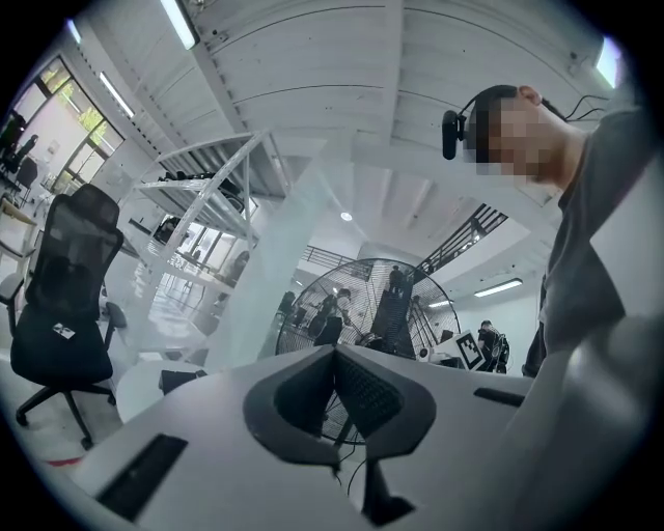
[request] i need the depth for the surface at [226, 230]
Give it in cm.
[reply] 120.4 cm.
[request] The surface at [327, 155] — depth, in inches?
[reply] 47.8 in.
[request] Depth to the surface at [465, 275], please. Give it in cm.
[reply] 238.7 cm.
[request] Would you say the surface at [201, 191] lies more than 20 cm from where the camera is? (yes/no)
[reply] Yes.
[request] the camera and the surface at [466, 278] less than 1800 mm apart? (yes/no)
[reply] No.
